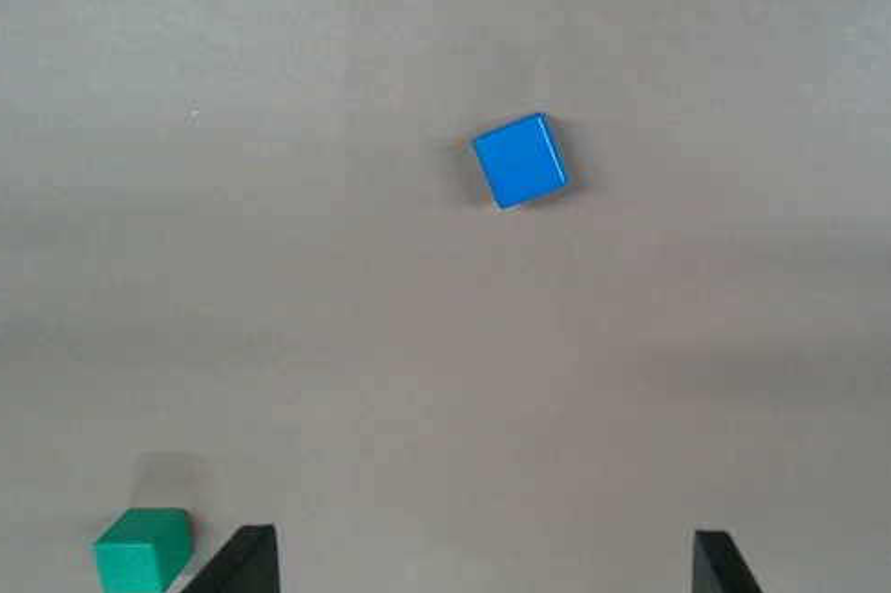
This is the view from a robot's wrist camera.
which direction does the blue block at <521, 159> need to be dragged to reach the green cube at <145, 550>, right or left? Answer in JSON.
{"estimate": "left"}

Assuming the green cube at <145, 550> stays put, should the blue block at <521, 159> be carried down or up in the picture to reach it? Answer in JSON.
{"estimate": "down"}

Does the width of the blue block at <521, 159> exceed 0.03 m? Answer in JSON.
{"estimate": true}

